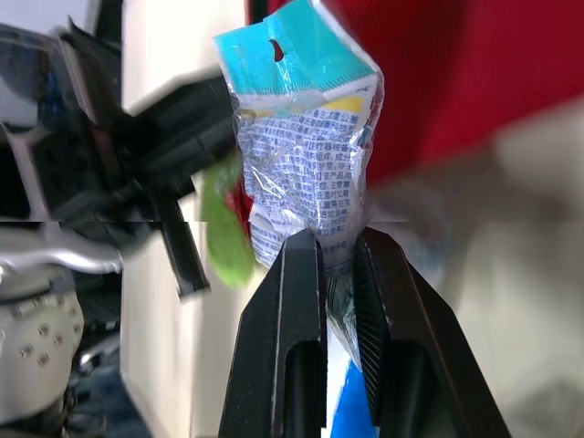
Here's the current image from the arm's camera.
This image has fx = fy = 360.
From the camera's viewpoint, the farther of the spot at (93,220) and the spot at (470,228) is the spot at (93,220).
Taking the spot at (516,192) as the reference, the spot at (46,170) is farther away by 0.03 m.
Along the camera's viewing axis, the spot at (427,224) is 0.12 m out.
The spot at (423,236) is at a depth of 0.12 m.
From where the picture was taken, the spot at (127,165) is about 0.14 m away.
